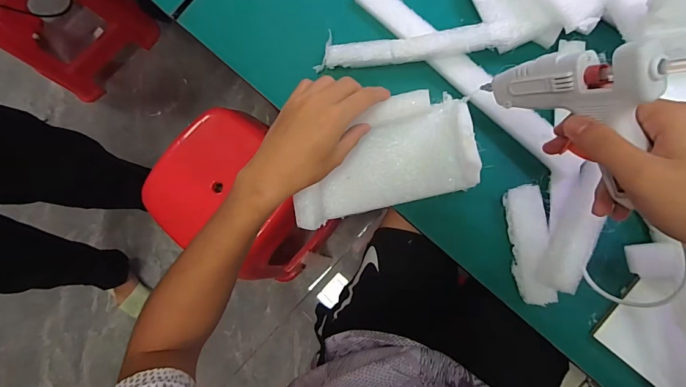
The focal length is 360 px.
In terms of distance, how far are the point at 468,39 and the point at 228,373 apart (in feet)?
4.05

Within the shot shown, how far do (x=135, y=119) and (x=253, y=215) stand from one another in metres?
1.27

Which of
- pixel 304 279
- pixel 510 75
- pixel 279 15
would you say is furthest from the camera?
pixel 304 279

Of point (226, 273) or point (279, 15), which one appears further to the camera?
point (279, 15)

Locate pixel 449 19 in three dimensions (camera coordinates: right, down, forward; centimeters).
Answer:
(13.1, -21.4, 44.5)

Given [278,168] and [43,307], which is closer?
[278,168]

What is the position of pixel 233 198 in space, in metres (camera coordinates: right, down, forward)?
(-0.100, 0.005, 0.330)

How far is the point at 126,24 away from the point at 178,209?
949 millimetres

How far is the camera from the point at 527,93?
0.28 m

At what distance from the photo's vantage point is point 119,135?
1.30 m

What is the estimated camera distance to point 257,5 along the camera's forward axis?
1.580 ft

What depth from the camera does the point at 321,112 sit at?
31.0 centimetres

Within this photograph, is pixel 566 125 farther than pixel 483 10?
No

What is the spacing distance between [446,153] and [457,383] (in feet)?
0.93

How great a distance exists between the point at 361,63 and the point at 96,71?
1.31 metres

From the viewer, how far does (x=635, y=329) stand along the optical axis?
375 millimetres

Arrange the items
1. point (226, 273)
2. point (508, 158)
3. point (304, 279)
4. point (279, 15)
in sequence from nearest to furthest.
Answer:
point (226, 273) → point (508, 158) → point (279, 15) → point (304, 279)

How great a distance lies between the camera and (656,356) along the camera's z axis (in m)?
0.37

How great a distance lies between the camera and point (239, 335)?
3.978 ft

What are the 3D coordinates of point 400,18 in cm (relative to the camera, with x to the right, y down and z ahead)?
(6.8, -20.9, 43.1)

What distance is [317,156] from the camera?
321 millimetres

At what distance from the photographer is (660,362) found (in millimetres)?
371

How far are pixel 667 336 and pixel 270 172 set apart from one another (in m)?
0.44
